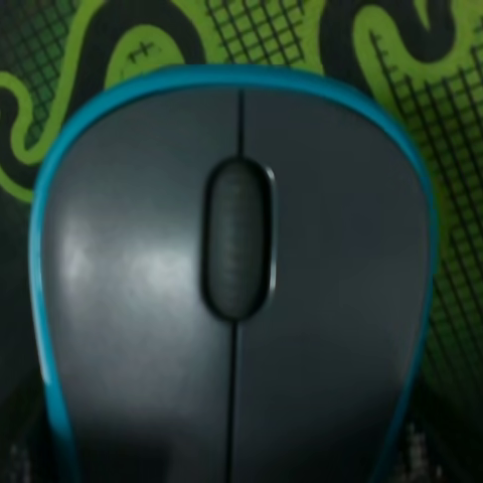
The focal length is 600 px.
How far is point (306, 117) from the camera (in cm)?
8.7
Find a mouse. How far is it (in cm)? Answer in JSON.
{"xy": [232, 252], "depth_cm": 8.7}
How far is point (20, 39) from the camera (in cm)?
14.8
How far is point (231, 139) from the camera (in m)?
0.087
